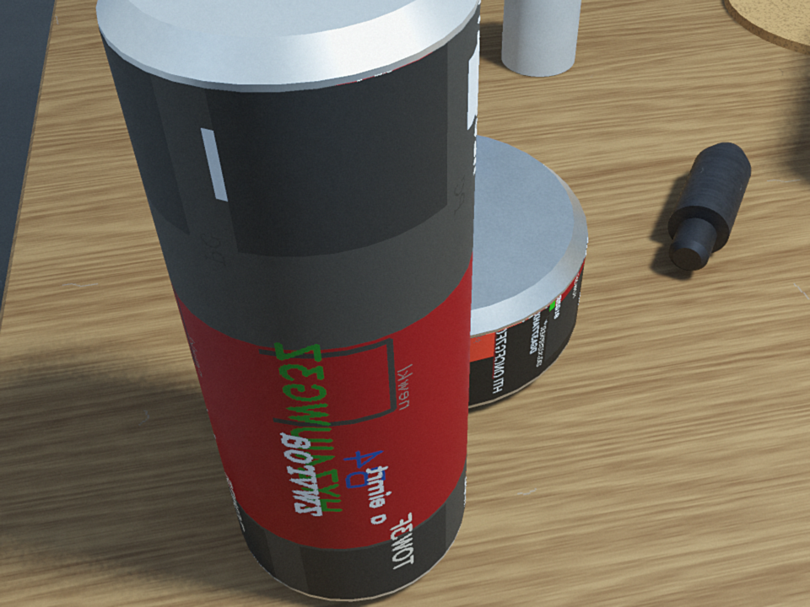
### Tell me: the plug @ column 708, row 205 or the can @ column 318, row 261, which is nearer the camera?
the can

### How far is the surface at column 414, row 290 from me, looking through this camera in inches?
5.5 inches

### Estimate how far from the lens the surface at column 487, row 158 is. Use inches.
10.2 inches

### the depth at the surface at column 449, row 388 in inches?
6.5 inches

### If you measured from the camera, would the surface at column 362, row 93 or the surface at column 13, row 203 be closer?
the surface at column 362, row 93

